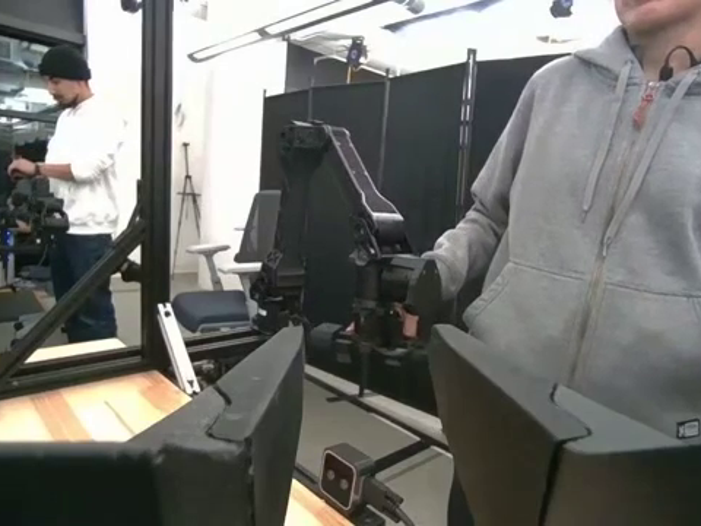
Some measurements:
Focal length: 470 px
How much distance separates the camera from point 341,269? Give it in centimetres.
about 258.1 centimetres
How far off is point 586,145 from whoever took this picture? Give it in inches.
about 22.6 inches
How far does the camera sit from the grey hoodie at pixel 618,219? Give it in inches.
about 21.3 inches
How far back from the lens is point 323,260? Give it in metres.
about 2.681 metres
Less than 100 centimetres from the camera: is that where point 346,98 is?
no
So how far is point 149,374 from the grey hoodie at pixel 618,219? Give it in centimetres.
about 66.9 centimetres
